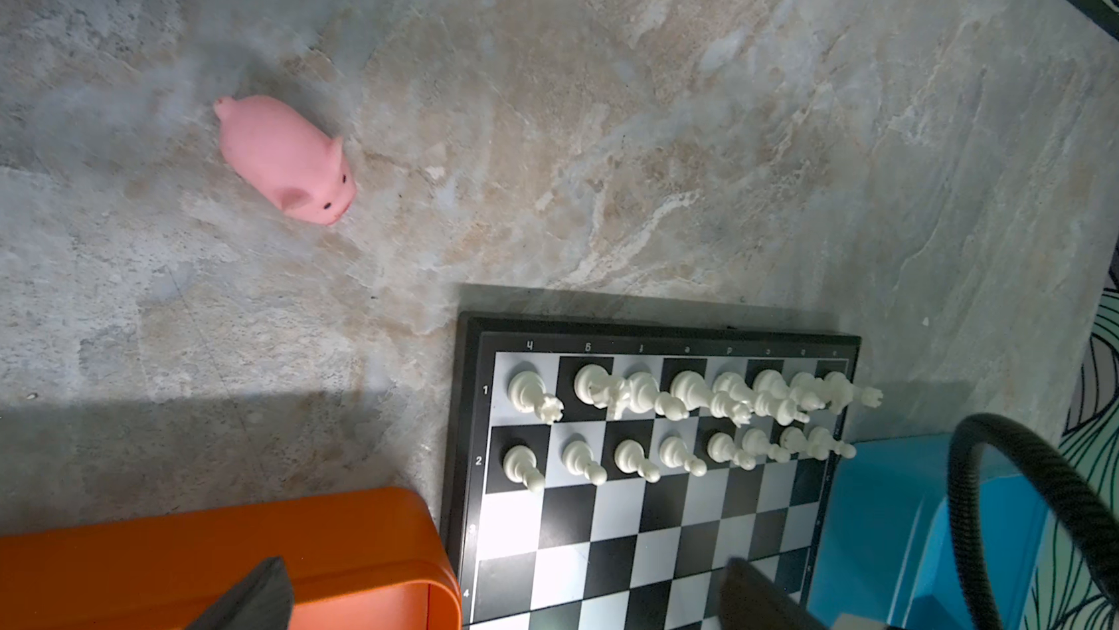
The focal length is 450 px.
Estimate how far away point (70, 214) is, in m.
0.153
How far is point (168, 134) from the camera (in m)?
0.159
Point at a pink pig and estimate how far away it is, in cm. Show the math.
Pixel: (285, 157)
Endpoints: (260, 192), (304, 117)
Size in the image = √((304 − 260)² + (192 − 117)²) = 87 px
True size ≈ 2.8 cm
Distance from the camera = focal length × true size ÷ size in the image = 450 × 2.8 ÷ 87 = 14.5 cm
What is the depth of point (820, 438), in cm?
29.2
